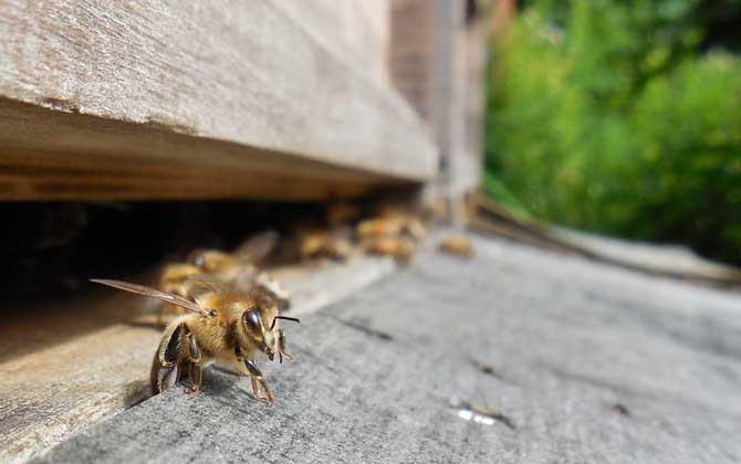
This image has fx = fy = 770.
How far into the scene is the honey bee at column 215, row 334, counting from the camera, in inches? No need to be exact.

Around 2 inches.

